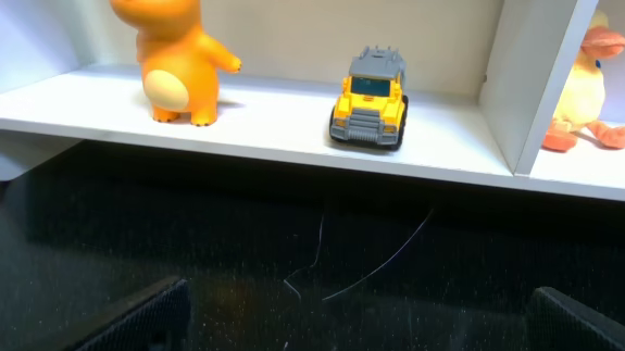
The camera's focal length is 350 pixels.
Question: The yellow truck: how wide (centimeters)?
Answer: 5.5 cm

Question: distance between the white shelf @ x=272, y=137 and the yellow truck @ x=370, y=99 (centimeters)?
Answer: 9.8 cm

